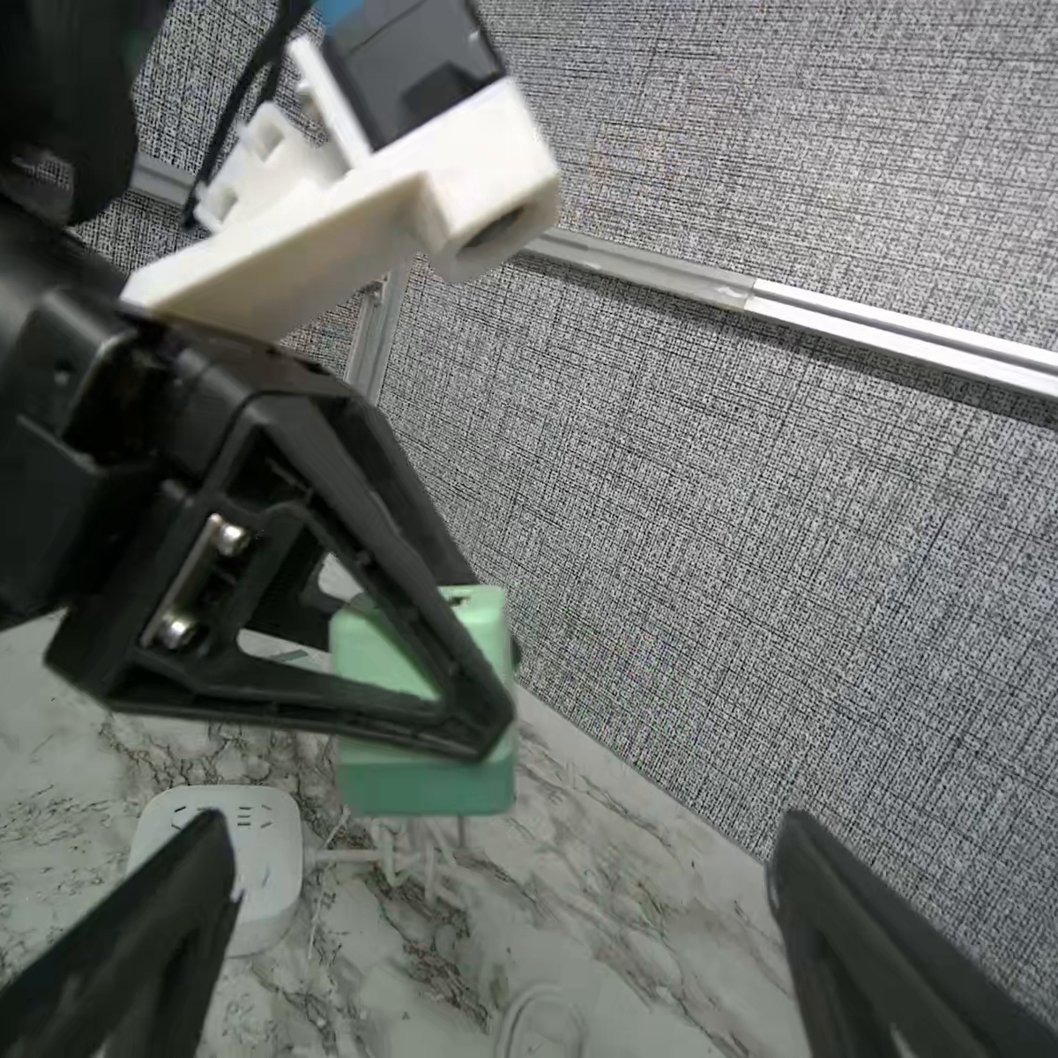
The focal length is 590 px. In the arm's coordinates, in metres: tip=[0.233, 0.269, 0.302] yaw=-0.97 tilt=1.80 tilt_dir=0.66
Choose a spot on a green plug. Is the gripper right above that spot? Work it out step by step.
Green plug: pixel (395, 780)
Going straight down, the gripper lands: below the image
Error right in the image ~ -0.023 m
Error up in the image ~ 0.034 m
Image right, in the arm's axes = (cos(yaw), sin(yaw)) = (cos(-0.97), sin(-0.97)) = (0.565, -0.825)
Image up, in the arm's axes = (-sin(yaw), cos(yaw)) = (0.825, 0.565)
Move = error right * image right + error up * image up = -0.023 * (0.565, -0.825) + 0.034 * (0.825, 0.565) = (0.015, 0.038) m
New position = tip + move = (0.233, 0.269) + (0.015, 0.038) = (0.248, 0.307) m
Distance to move = sqrt(0.015**2 + 0.038**2) = 0.041 m
Lined up (within 0.02 m)? 0.041 >= 0.02, so no
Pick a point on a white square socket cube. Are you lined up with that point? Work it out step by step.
White square socket cube: pixel (260, 809)
Going straight down, the gripper lands: below the image
Error right in the image ~ -0.114 m
Error up in the image ~ 0.277 m
Image right, in the arm's axes = (cos(yaw), sin(yaw)) = (cos(-0.97), sin(-0.97)) = (0.565, -0.825)
Image up, in the arm's axes = (-sin(yaw), cos(yaw)) = (0.825, 0.565)
Move = error right * image right + error up * image up = -0.114 * (0.565, -0.825) + 0.277 * (0.825, 0.565) = (0.164, 0.251) m
New position = tip + move = (0.233, 0.269) + (0.164, 0.251) = (0.397, 0.520) m
Distance to move = sqrt(0.164**2 + 0.251**2) = 0.300 m
Lined up (within 0.02 m)? 0.300 >= 0.02, so no
